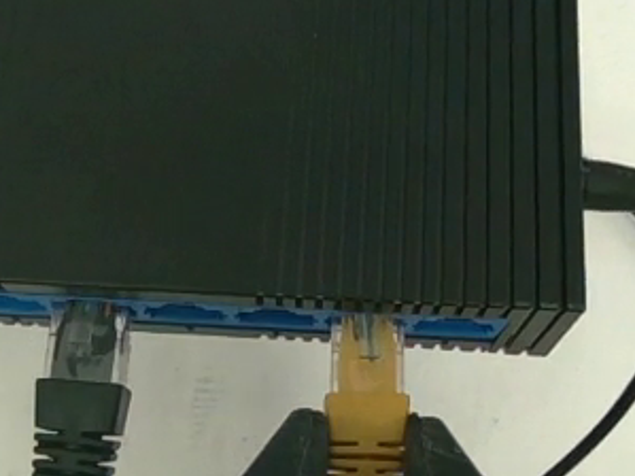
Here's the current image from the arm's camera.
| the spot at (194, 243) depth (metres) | 0.137 |
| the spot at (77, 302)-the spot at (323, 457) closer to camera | spot at (323, 457) |
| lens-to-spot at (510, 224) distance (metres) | 0.140 |
